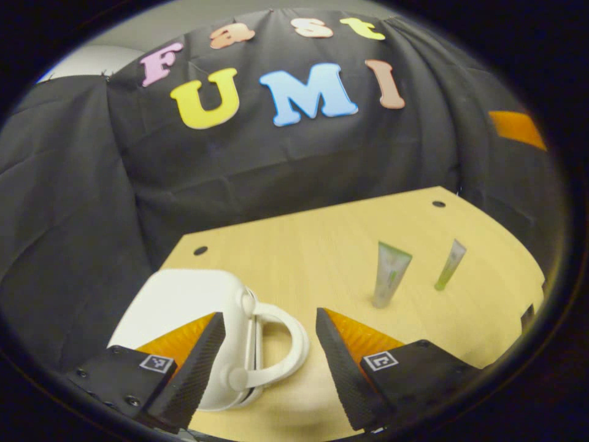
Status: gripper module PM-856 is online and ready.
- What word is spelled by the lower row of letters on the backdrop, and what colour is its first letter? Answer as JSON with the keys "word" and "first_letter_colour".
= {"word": "UMI", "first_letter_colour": "yellow"}
- camera to the wooden table @ 318,245 distance pls
Give it in centimeters. Round it.
= 59
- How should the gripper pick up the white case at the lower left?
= Grasp it by its handle
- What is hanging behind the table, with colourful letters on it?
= A black cloth curtain
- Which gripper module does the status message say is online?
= The gripper module that is online is PM-856.
